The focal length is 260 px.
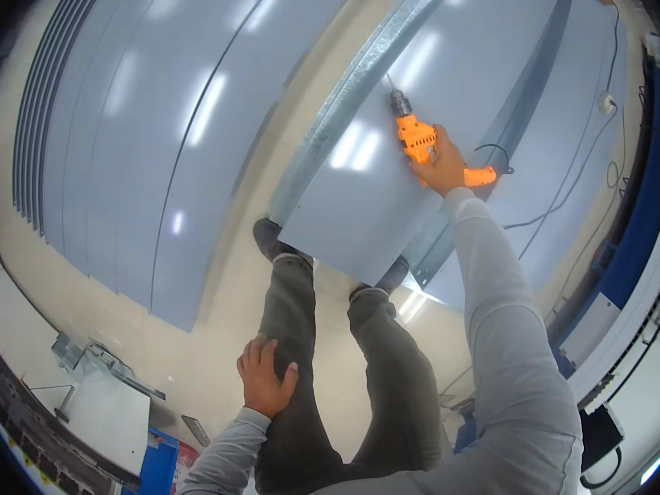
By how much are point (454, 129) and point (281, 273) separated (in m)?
1.825

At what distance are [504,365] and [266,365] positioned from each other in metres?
0.411

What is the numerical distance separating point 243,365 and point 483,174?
27.29 inches

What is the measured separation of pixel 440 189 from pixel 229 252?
2.388 ft

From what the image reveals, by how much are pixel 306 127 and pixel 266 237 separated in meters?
0.375

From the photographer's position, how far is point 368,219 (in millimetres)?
597

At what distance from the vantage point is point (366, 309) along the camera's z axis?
0.809m

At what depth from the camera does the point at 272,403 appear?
412 millimetres

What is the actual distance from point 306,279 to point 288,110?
0.530m

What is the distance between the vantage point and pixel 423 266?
89.8cm

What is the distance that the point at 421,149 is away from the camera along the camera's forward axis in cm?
49.0

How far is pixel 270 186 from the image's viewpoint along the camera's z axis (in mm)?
784

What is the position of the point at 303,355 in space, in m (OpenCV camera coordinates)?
(-0.066, 0.266, 0.587)

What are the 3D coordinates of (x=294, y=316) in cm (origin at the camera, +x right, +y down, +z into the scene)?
(-9.6, 18.5, 66.1)

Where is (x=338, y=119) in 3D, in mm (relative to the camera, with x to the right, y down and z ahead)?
(21, -379, 687)

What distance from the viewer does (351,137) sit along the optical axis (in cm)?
330.3

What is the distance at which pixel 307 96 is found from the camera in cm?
67.2

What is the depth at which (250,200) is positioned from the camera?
805 millimetres
